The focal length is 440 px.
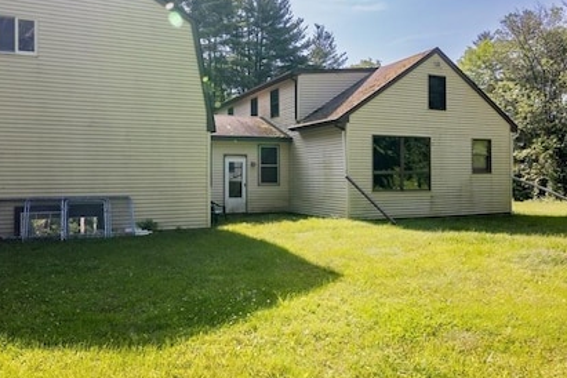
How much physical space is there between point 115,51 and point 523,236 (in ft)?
34.9

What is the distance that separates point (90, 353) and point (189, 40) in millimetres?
9161

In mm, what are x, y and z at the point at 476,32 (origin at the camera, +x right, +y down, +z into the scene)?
(17674, -14566, 41439)

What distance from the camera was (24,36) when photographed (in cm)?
954

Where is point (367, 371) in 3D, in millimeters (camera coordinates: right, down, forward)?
(670, 1484, 3835)

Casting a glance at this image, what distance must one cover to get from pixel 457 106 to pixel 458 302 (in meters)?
11.4

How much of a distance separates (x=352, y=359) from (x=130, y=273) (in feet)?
13.1

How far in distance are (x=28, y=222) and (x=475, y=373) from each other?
916cm

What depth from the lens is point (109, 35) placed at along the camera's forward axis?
10307mm

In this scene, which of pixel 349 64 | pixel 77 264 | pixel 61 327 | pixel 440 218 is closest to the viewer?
pixel 61 327

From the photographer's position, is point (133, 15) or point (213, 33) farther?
point (213, 33)

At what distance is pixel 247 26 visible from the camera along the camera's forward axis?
3385cm

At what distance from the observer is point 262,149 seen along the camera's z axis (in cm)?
1656

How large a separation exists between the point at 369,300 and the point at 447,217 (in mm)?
10448

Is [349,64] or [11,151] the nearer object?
[11,151]

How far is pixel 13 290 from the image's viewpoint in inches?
226

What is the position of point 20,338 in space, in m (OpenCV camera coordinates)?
(-2.56, 1.45, 4.18)

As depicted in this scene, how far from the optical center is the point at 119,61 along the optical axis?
10.4 meters

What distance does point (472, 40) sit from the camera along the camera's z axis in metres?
42.2

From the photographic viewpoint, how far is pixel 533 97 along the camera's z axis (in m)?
28.1

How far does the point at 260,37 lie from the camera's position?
35.2 metres

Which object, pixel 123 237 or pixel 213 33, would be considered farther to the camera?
pixel 213 33

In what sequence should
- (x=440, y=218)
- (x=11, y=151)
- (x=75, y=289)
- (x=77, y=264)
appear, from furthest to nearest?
(x=440, y=218), (x=11, y=151), (x=77, y=264), (x=75, y=289)
